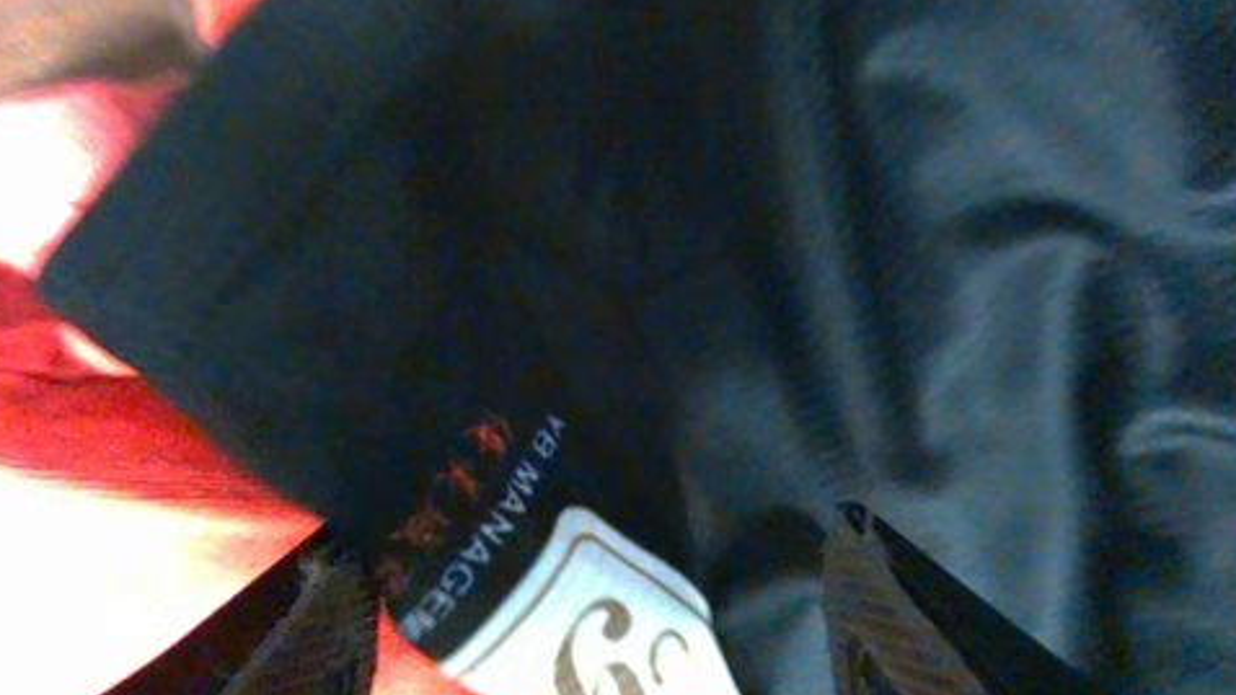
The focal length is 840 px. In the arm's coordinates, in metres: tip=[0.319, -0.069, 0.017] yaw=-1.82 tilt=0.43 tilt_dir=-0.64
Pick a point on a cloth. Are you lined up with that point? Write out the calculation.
Cloth: at (898, 107)
Where the gripper would land: (566, 517)
Error right in the picture ≈ 0.043 m
Error up in the picture ≈ 0.056 m
Picture right, in the arm's axes = (cos(yaw), sin(yaw)) = (cos(-1.82), sin(-1.82)) = (-0.247, -0.969)
Picture up, in the arm's axes = (-sin(yaw), cos(yaw)) = (0.969, -0.247)
Move = error right × picture right + error up × picture up = 0.043 × (-0.247, -0.969) + 0.056 × (0.969, -0.247) = (0.044, -0.055) m
Goal = tip + move = (0.319, -0.069) + (0.044, -0.055) = (0.363, -0.124) m
Length of the move = √(0.044² + (-0.055)²) = 0.070 m
Lined up (within 0.02 m)? 0.070 ≥ 0.02, so no
